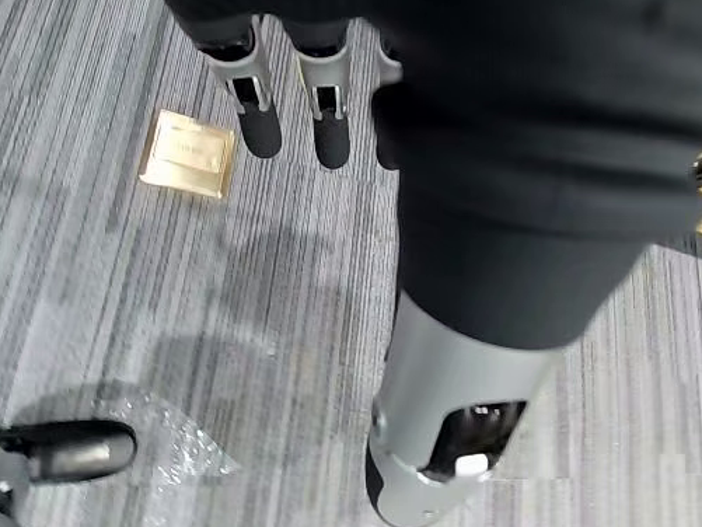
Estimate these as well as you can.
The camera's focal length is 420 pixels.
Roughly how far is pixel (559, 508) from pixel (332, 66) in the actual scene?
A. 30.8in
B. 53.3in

A

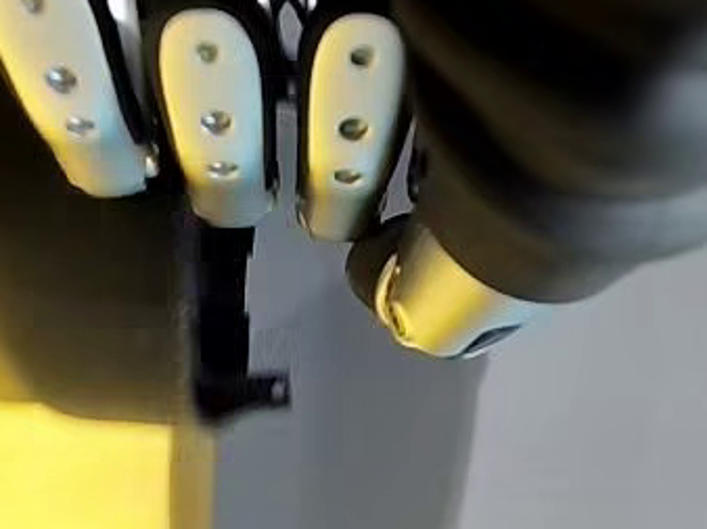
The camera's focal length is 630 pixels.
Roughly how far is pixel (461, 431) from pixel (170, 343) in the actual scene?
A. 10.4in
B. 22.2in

B

